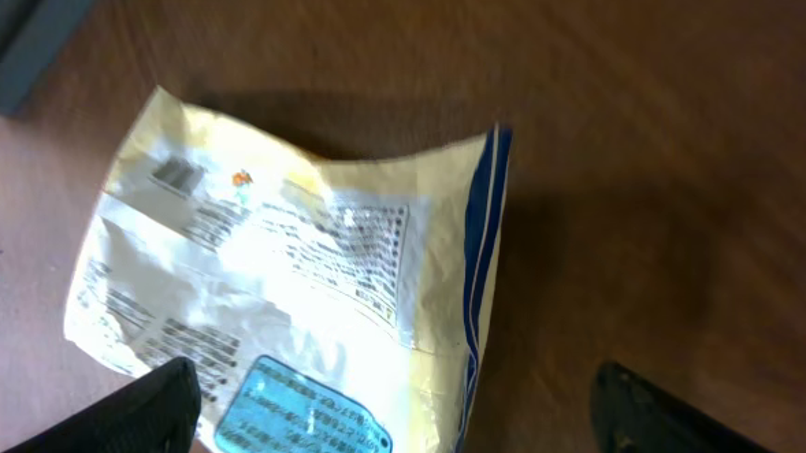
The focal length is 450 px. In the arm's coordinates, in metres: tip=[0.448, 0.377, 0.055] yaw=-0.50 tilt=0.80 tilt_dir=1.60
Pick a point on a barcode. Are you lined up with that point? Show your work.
Barcode: pixel (177, 174)
Going straight down, the gripper lands at: (433, 374)
Gap right in the image ≈ -0.120 m
Gap up in the image ≈ 0.075 m
Image right, in the arm's axes = (cos(yaw), sin(yaw)) = (cos(-0.50), sin(-0.50)) = (0.878, -0.479)
Image up, in the arm's axes = (-sin(yaw), cos(yaw)) = (0.479, 0.878)
Move = gap right × image right + gap up × image up = -0.120 × (0.878, -0.479) + 0.075 × (0.479, 0.878) = (-0.069, 0.123) m
Target = tip + move = (0.448, 0.377) + (-0.069, 0.123) = (0.379, 0.500) m
Distance to move = √((-0.069)² + 0.123²) = 0.141 m
Lined up (within 0.02 m)? 0.141 ≥ 0.02, so no
